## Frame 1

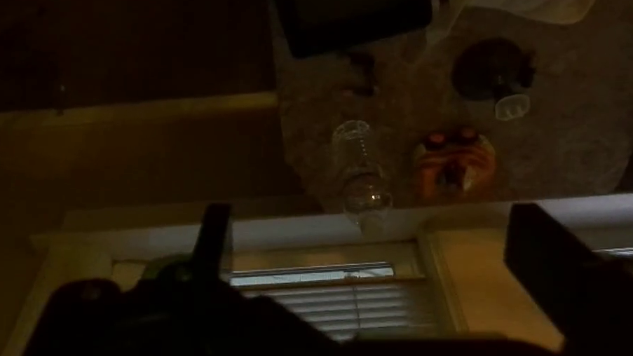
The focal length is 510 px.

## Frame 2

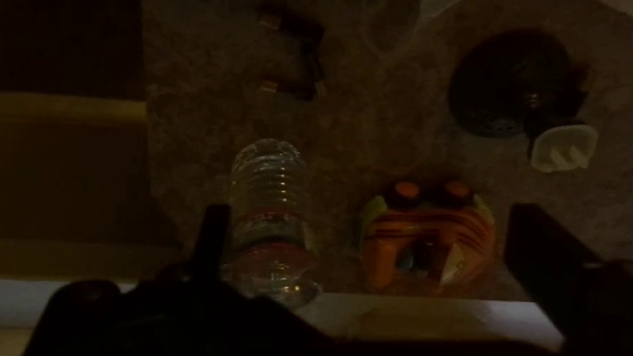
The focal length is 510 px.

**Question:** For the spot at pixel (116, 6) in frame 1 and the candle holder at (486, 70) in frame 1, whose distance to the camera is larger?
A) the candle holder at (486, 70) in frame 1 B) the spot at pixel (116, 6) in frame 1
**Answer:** B

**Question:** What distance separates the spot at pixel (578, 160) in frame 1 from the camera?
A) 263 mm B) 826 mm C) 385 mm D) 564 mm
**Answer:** B

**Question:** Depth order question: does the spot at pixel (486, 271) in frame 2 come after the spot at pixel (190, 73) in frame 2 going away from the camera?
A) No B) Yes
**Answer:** B

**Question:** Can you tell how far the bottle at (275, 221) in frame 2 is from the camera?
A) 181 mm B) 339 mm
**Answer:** B

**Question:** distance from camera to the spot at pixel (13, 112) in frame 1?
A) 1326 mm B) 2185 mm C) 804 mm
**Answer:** A

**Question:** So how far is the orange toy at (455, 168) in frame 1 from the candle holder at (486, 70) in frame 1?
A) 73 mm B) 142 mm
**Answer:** B

